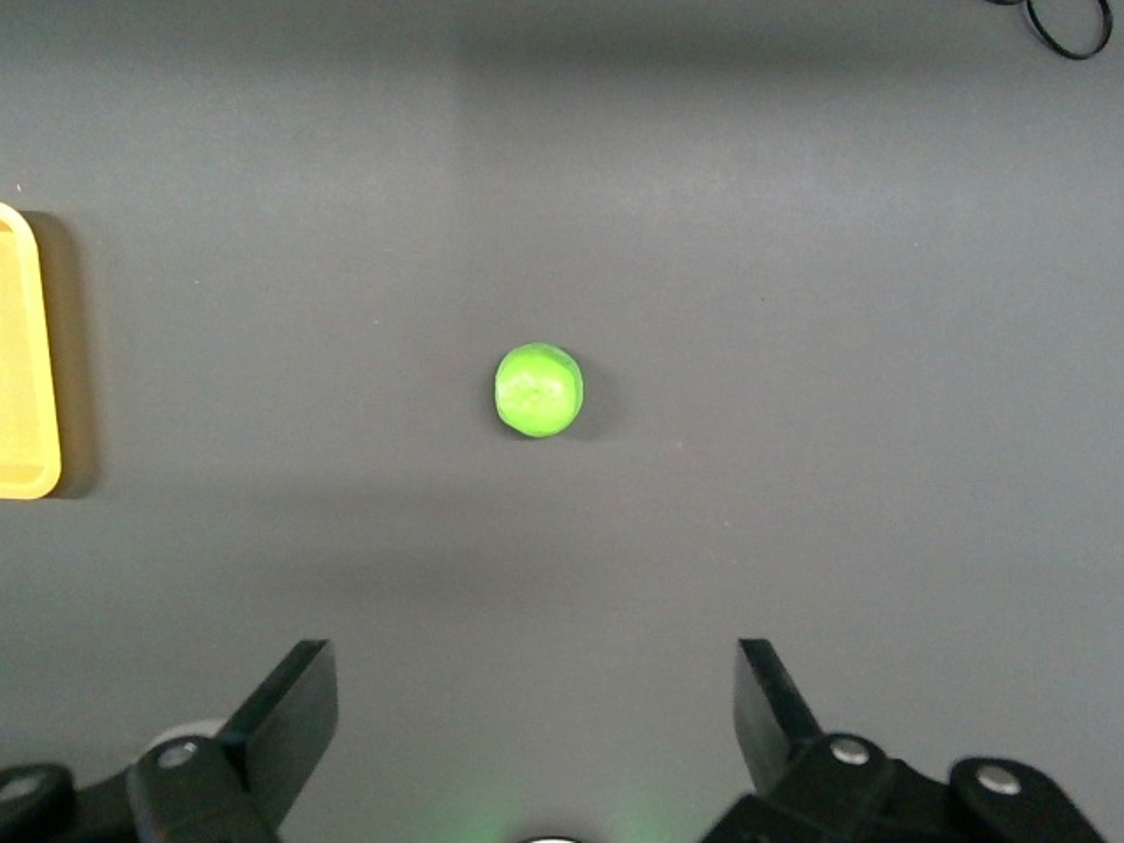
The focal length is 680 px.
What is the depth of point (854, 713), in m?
0.654
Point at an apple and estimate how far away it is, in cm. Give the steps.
Pixel: (538, 392)
Opposite edges: (539, 343), (539, 438)
Size in the image = 438 − 343 = 95 px
Actual size ≈ 7.8 cm
Depth = focal length × actual size ÷ size in the image = 680 × 7.8 ÷ 95 = 55.8 cm
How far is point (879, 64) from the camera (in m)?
0.545
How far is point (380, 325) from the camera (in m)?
0.602
